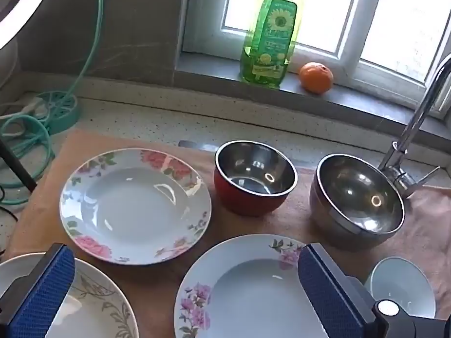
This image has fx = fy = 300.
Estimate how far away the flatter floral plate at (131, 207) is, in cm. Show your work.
True size ≈ 17.8 cm
Edges: (60, 198), (210, 215)
Size in pixels = √((210 - 60)² + (215 - 198)²) = 151 px
Distance from the camera = focal length · true size / size in pixels = 300 · 17.8 / 151 = 35.4 cm
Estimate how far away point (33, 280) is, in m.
0.084
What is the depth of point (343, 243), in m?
0.330
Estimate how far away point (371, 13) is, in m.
0.535
